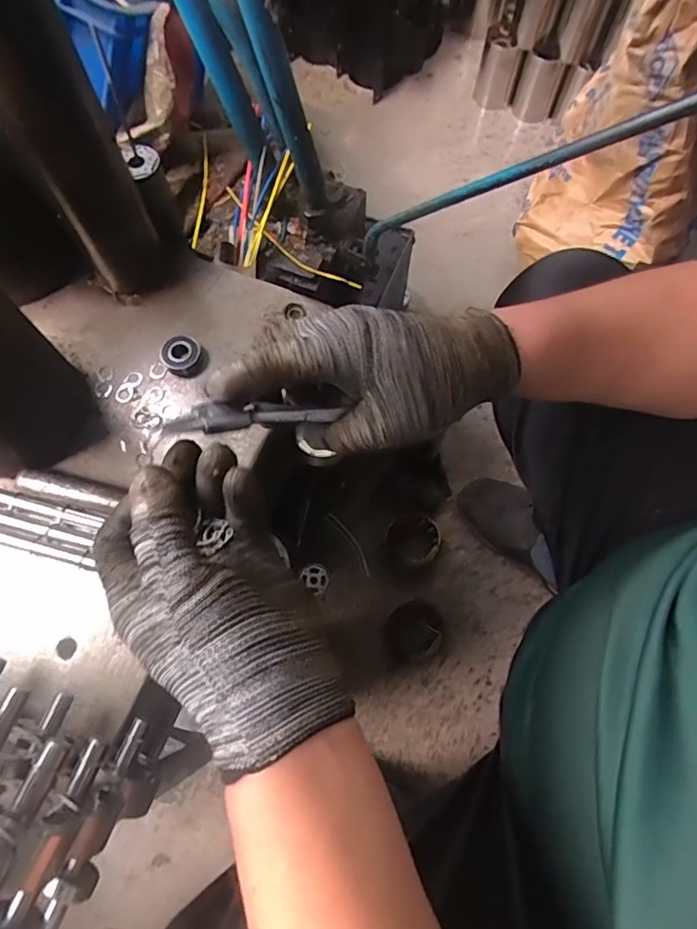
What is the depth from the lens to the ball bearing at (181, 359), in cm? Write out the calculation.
Opposite edges: (160, 356), (208, 357)
Actual span parallel to the image plane ≈ 4.1 cm
Span in the image = sqrt((208 - 160)^2 + (357 - 356)^2) = 48 px
Focal length ≈ 530 px
Depth = focal length * actual span / span in the image = 530 * 4.1 / 48 = 45.3 cm
